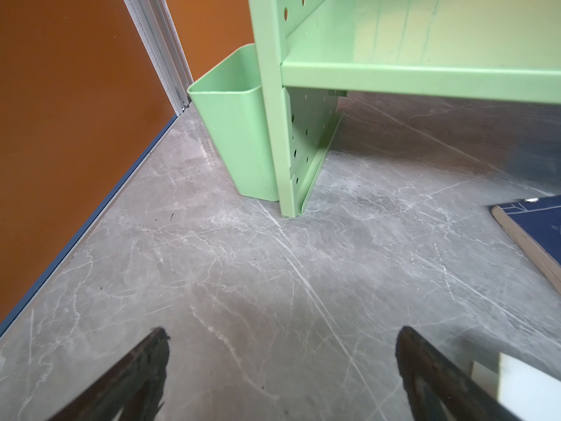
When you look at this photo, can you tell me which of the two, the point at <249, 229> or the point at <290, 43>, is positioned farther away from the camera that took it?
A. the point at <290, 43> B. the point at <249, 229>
B. the point at <249, 229>
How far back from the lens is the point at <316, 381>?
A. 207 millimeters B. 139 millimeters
B. 139 millimeters
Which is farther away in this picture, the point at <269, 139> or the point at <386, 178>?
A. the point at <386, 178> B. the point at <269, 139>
A. the point at <386, 178>
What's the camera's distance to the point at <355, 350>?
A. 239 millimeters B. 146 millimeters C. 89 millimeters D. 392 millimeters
B. 146 millimeters
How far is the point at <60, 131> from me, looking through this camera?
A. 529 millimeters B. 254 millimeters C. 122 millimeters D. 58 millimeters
B. 254 millimeters
